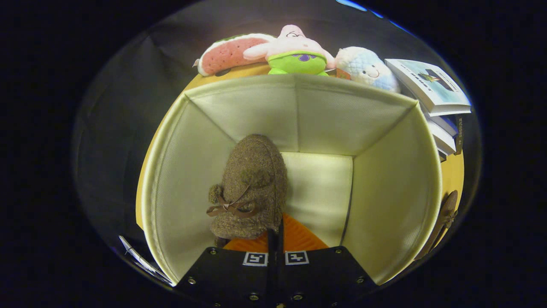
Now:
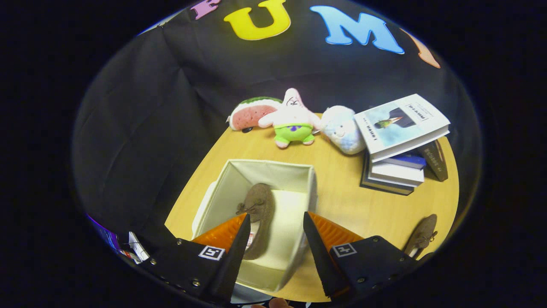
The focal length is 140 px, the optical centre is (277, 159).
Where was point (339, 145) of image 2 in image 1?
[369, 88]
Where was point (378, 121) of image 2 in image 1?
[420, 73]
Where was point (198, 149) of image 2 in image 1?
[162, 114]
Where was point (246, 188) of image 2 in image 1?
[232, 155]
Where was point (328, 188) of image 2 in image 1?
hidden
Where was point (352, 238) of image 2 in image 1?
on the gripper
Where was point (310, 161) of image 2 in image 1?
hidden
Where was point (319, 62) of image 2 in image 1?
[326, 9]
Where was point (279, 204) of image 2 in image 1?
[297, 178]
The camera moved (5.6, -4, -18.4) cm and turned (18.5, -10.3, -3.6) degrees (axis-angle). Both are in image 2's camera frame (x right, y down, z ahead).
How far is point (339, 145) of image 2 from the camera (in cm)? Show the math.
In image 1: (369, 88)
Lens distortion: too large to triangulate
Depth ~ 40.2 cm
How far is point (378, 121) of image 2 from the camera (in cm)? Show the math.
In image 1: (420, 73)
Lens distortion: too large to triangulate
Depth ~ 27.6 cm
